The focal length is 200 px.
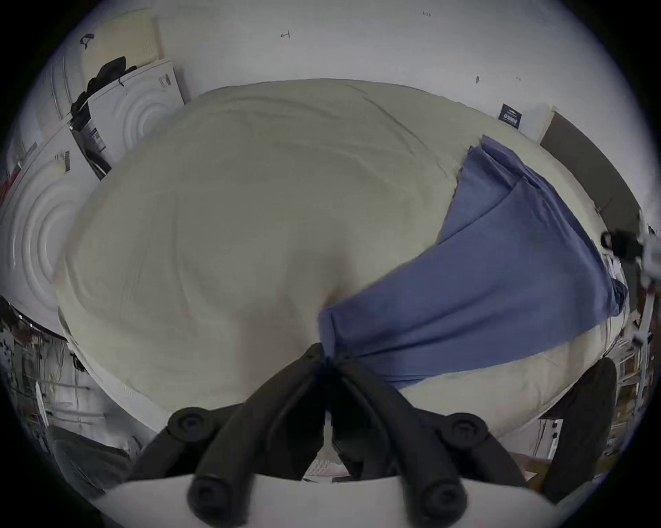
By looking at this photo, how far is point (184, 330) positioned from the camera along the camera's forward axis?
12.9cm

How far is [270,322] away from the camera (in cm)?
13.2

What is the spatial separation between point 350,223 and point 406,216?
5.6cm

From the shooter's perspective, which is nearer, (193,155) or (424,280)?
(424,280)

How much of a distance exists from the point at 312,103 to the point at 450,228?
398mm

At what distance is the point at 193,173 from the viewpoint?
215 millimetres

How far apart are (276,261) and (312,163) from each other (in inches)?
5.28

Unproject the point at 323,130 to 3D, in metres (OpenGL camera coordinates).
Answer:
(-0.012, 0.211, -0.259)

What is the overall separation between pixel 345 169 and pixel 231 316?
18.9 centimetres

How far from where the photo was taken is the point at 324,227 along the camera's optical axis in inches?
6.58

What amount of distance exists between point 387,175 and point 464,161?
0.165m

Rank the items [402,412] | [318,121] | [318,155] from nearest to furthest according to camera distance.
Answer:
[402,412] < [318,155] < [318,121]

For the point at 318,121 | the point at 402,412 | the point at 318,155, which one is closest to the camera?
the point at 402,412

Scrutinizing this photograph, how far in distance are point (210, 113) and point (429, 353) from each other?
2.268 ft

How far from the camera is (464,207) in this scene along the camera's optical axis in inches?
7.40

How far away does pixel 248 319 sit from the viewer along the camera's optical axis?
13.3 centimetres

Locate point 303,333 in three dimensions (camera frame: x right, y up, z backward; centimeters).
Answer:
(-1.9, -4.8, -12.9)

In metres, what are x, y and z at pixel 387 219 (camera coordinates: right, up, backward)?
(0.052, 0.042, -0.173)

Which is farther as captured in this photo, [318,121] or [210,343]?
[318,121]

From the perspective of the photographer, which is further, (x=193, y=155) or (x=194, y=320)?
(x=193, y=155)

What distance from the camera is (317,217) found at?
0.566ft

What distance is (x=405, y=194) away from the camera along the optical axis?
0.190m

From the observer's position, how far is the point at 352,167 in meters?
0.208
